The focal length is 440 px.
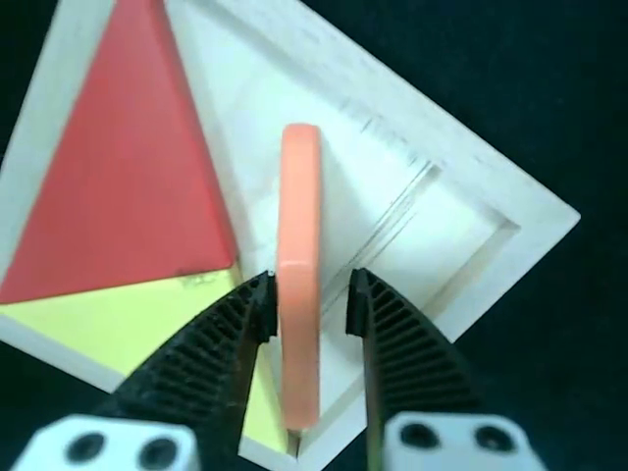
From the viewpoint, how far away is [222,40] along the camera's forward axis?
0.319ft

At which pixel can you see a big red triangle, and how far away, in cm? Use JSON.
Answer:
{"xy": [128, 177], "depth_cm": 10.7}

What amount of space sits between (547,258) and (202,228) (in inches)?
3.57

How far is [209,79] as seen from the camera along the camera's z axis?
0.330 feet

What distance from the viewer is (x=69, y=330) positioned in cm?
12.7

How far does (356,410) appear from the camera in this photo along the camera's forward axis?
14.0 cm

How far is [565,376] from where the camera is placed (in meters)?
0.14

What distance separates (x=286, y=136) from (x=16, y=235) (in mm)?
73

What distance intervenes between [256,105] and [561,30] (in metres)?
0.07

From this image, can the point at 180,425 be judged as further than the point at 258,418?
No

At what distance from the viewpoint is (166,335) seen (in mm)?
127

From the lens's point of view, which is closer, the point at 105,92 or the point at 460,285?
the point at 105,92

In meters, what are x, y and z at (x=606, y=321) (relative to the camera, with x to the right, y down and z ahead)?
(0.085, 0.026, 0.127)

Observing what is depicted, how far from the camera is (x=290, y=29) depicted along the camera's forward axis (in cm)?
9.5

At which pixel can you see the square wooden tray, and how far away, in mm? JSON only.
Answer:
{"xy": [393, 226], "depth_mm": 115}

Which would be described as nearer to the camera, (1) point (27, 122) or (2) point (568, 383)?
(1) point (27, 122)

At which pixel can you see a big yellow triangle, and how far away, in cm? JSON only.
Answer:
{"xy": [117, 324], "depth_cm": 12.6}

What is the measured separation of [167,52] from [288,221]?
0.147ft

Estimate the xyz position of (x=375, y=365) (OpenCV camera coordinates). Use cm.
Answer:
(1.4, 2.8, 9.2)

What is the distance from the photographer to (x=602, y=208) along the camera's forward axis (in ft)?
0.37
